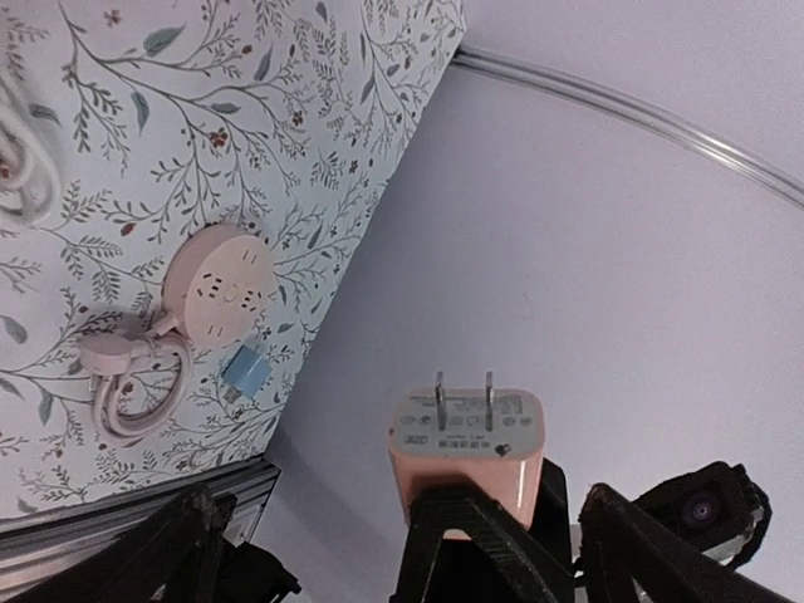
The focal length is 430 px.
After the wrist spins the camera half a turn around its viewing axis, where would the pink plug adapter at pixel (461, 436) be relative to the pink round socket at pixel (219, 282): left or right? left
Which direction, right or left, in the camera's frame, would you tell someone to slide the pink round socket so it sits level with the gripper side to side? right
Would a student be correct in claiming the camera is closer to the pink round socket than to the pink plug adapter? no
Is it false that the pink round socket is closer to the camera than the pink plug adapter? yes
If the image is covered over from the top downward, is the pink round socket hidden before the pink plug adapter? yes
